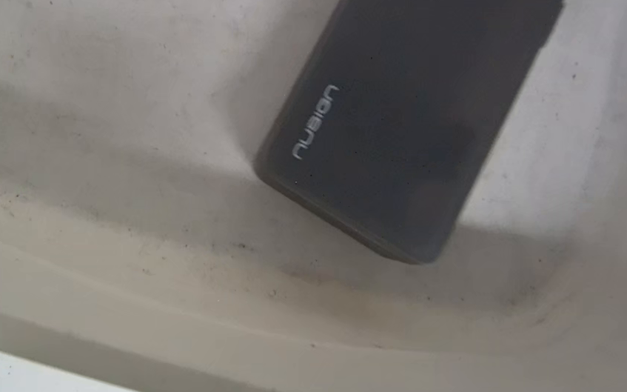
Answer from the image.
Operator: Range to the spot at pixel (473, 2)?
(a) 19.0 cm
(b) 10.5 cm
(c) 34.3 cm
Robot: (a) 19.0 cm
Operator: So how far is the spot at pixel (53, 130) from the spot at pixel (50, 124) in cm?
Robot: 0.3 cm.
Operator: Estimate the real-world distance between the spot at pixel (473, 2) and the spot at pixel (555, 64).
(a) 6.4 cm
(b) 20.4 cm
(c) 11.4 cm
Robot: (a) 6.4 cm
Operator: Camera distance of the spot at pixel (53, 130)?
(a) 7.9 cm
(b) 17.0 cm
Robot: (b) 17.0 cm
